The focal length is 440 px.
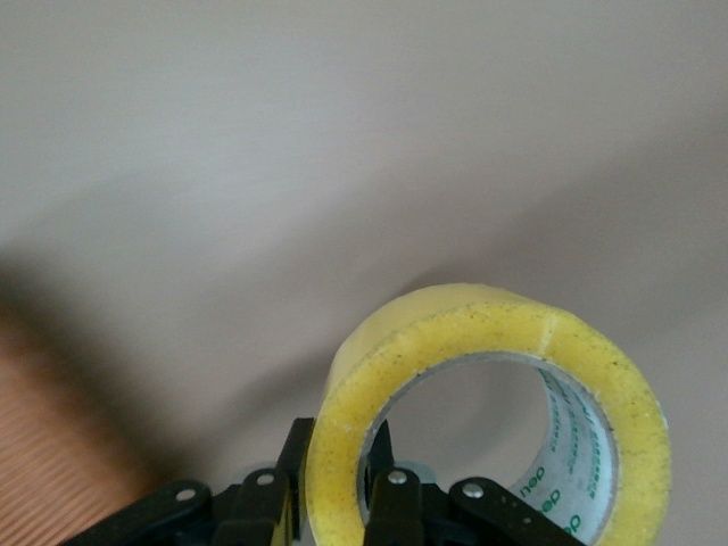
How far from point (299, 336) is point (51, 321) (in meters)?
0.123

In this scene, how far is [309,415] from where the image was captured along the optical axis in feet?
0.794

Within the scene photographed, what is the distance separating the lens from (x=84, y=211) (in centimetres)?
21.1

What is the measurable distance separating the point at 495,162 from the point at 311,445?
0.558ft

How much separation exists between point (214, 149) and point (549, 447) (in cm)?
20.2

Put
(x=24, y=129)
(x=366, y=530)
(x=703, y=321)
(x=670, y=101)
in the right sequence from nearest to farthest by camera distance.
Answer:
(x=366, y=530), (x=24, y=129), (x=670, y=101), (x=703, y=321)

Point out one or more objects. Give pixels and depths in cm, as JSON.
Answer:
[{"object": "brown basket", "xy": [46, 438], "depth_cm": 19.2}]

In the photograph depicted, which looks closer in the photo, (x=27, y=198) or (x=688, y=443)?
(x=27, y=198)

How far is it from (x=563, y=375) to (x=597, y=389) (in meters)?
0.011

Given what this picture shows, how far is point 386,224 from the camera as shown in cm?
23.0

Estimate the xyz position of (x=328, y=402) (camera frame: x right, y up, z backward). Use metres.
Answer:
(-0.012, -0.037, -0.132)

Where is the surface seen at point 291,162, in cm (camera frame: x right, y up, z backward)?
(-3.8, 5.8, -21.9)

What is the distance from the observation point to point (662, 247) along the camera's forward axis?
0.250m

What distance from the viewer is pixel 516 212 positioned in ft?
0.776

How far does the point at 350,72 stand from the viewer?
0.706ft

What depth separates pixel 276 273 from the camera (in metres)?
0.227

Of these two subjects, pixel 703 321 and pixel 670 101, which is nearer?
pixel 670 101

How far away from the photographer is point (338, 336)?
0.774 ft
